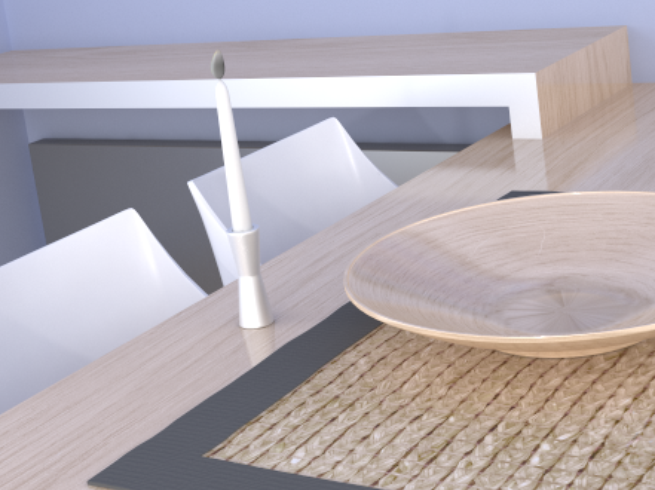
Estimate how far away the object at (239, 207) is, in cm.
161.4
